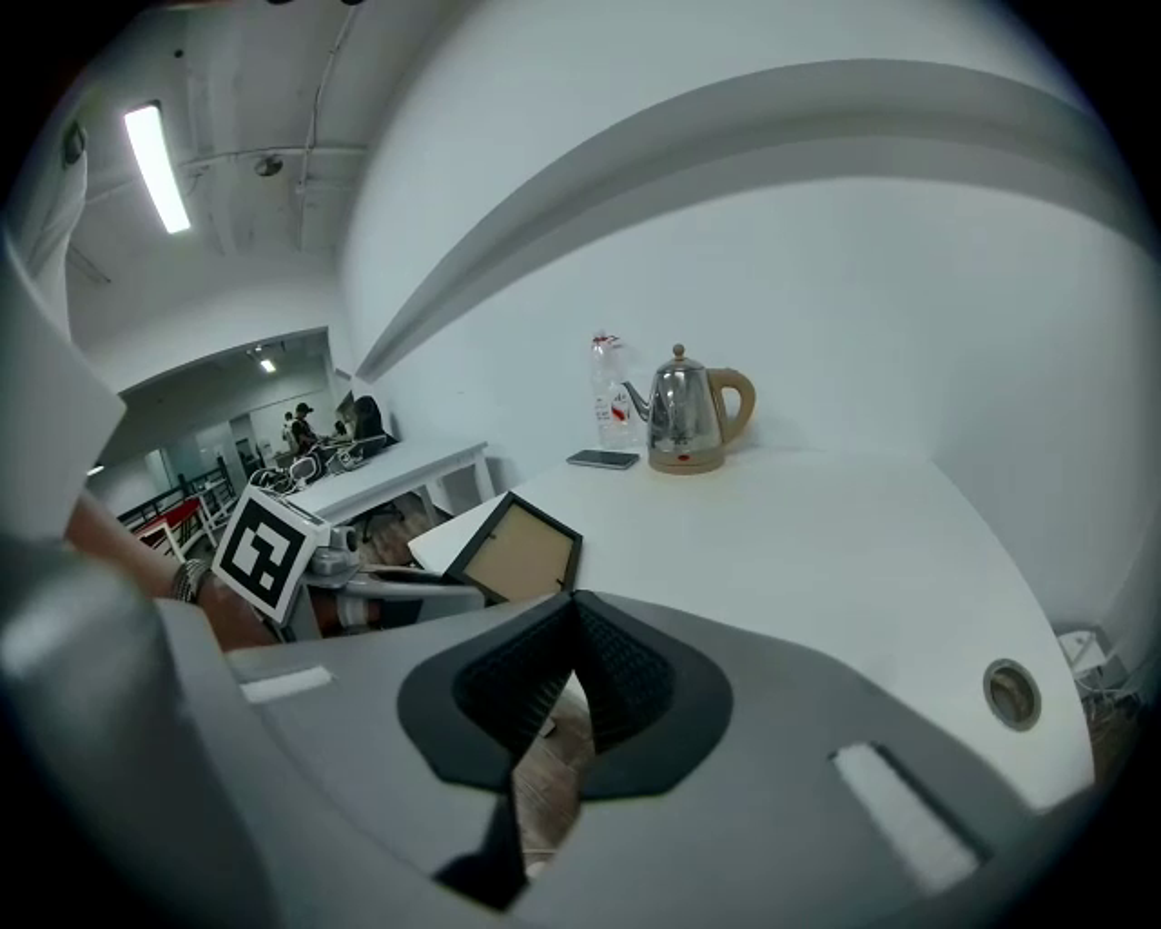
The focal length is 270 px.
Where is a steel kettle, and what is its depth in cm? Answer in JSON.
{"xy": [692, 430], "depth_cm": 49.6}
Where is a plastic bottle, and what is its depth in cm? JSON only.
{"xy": [610, 398], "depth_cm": 69.2}
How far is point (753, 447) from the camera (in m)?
0.564
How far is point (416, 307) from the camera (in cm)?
118.2
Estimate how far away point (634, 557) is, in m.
0.323
